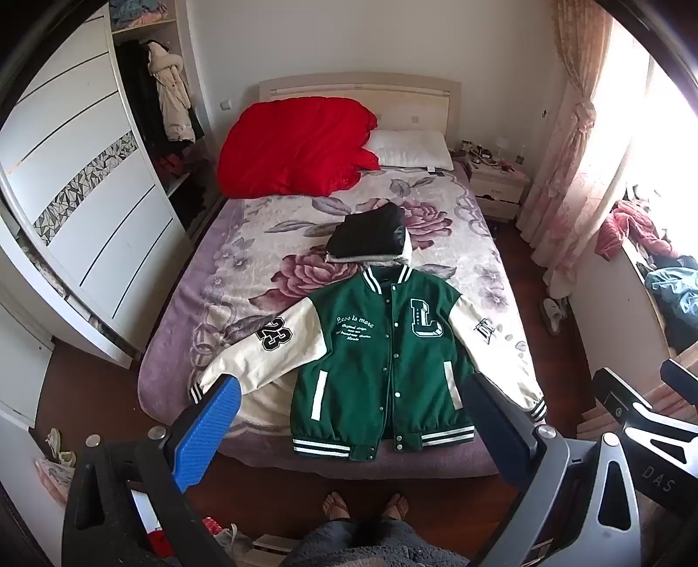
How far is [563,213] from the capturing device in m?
1.179

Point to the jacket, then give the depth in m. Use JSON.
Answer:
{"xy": [384, 362], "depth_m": 0.740}

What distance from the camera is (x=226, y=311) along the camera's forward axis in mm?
872

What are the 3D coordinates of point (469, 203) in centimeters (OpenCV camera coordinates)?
(62.0, -47.4, 123.7)

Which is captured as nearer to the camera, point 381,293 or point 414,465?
point 414,465

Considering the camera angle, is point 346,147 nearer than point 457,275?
No

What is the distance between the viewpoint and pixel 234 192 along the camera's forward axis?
1.273 meters

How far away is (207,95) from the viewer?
1.376 m

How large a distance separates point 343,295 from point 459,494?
3.158ft

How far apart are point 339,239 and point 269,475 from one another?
100.8 cm

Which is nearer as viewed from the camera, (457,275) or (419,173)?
(457,275)

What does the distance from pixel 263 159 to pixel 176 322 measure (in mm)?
904

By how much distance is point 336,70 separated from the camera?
127.8 centimetres

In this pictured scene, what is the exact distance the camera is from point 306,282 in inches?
36.77

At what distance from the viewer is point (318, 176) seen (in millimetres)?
1197

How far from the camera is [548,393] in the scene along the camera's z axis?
1.050m

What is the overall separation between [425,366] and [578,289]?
1.304 meters

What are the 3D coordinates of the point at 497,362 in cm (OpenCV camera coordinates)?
(46.3, 21.3, 72.6)
